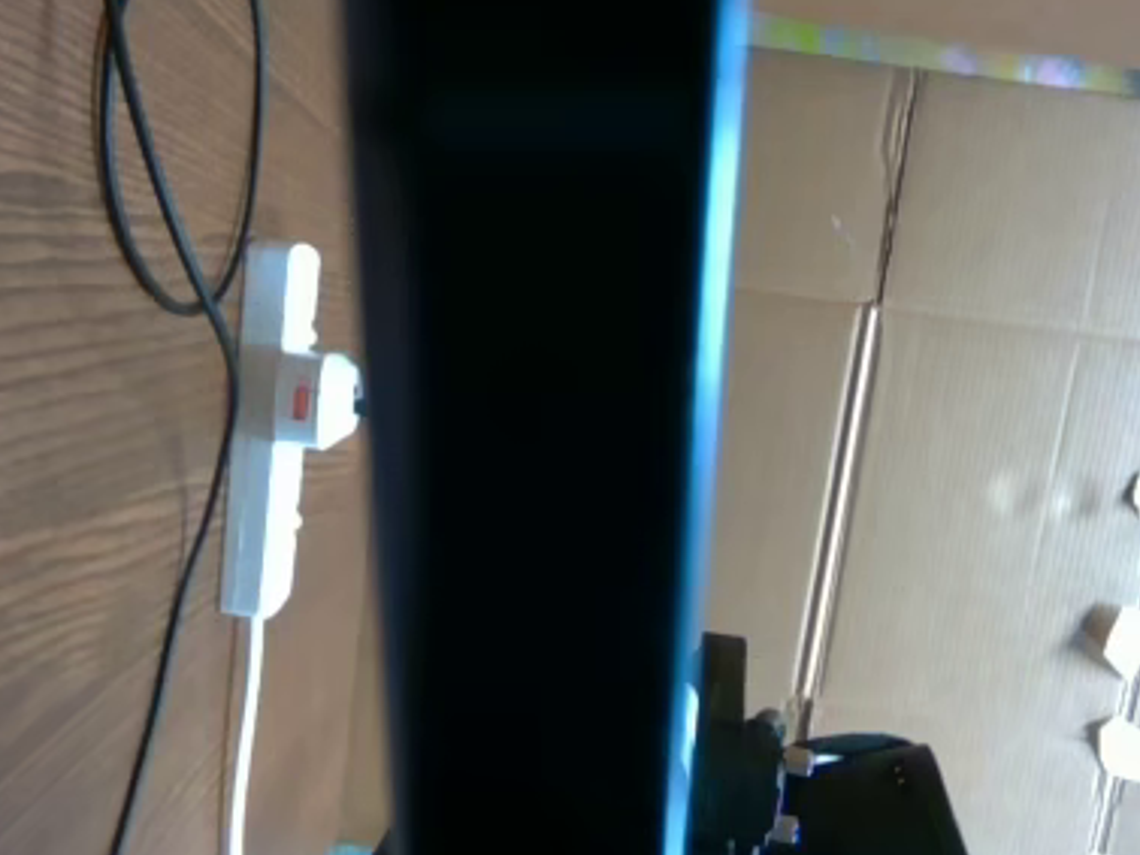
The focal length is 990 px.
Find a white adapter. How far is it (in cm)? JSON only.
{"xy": [294, 382], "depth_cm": 50.7}
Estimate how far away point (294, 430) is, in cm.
51.0
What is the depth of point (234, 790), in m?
0.583
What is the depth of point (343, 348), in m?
0.715
